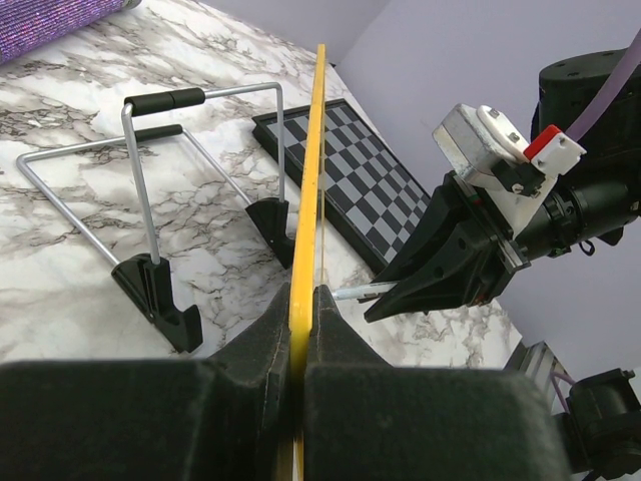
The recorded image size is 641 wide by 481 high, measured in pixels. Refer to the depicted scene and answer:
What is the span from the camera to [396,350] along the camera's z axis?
428mm

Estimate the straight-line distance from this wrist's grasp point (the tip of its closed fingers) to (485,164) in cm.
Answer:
11.6

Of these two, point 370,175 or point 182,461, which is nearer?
point 182,461

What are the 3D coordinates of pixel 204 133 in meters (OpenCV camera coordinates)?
(-0.127, -0.120, 0.420)

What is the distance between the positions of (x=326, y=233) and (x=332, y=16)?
0.556 metres

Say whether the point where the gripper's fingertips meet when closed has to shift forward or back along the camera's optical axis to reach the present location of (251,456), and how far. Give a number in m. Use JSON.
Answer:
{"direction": "back", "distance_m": 0.091}

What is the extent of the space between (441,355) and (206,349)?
0.316 m

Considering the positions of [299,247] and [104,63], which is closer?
[299,247]

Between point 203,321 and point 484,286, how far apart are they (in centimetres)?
20.6

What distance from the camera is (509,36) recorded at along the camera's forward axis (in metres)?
0.703

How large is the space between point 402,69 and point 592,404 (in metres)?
0.695

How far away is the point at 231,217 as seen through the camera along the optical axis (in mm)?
373

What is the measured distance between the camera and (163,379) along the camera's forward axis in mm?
34

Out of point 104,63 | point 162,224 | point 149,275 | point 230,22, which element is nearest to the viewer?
point 149,275

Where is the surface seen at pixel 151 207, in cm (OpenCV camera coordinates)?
(-13.9, -3.0, 31.7)

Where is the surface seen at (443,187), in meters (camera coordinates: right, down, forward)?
(0.079, -0.038, 0.258)

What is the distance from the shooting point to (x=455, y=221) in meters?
0.260

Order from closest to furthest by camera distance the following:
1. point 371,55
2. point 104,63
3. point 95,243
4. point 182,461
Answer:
point 182,461 → point 95,243 → point 104,63 → point 371,55

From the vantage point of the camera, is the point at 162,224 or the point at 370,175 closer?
the point at 162,224

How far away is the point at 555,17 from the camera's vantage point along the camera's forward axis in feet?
2.159

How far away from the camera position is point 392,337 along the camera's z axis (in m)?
0.438

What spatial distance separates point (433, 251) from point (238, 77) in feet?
1.337

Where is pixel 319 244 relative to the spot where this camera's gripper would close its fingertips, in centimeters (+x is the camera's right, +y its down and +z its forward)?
(0.3, -2.0, 29.7)

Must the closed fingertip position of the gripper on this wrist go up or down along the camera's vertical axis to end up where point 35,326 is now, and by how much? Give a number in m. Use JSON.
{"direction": "down", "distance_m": 0.026}

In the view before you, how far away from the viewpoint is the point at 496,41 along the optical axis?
0.716 m

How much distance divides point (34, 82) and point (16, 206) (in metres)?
0.127

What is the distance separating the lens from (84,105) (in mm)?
330
